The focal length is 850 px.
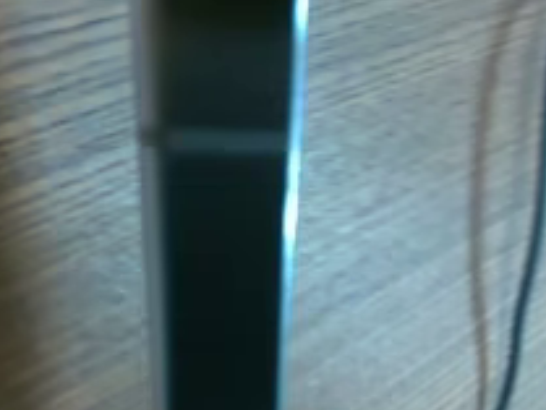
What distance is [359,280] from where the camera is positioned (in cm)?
20.6

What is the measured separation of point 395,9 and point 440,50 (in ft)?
0.068

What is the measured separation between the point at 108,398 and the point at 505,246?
5.45 inches

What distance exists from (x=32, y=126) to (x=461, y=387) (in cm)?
18.8

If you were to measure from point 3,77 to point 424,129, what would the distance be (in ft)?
0.354

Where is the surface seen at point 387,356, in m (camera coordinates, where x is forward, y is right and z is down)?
(0.231, 0.031, 0.041)

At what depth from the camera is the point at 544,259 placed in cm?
27.6

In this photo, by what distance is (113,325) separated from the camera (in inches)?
6.08

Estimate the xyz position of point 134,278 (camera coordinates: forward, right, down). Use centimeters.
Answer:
(15.3, -2.6, 1.3)

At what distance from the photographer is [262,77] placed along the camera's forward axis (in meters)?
0.044

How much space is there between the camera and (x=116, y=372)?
0.524 feet

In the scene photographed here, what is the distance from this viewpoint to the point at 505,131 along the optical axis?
226 millimetres

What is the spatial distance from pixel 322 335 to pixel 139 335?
0.189 ft

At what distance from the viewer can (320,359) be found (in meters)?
0.207

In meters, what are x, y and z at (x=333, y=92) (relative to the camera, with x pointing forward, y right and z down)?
(0.172, 0.012, -0.022)

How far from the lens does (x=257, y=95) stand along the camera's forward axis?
44 mm

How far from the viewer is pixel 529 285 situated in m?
0.274
